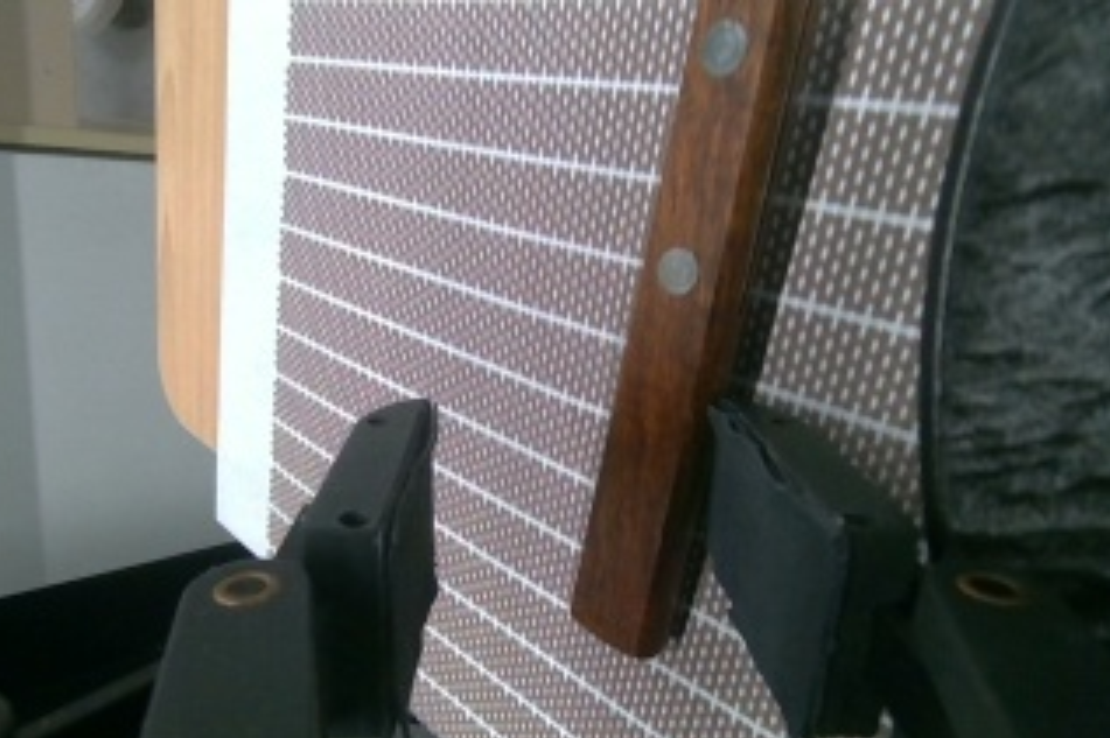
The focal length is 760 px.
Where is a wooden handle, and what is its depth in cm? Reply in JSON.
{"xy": [730, 96], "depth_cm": 7.9}
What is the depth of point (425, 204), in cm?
15.2
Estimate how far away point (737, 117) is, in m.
0.079
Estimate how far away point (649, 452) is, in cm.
9.4
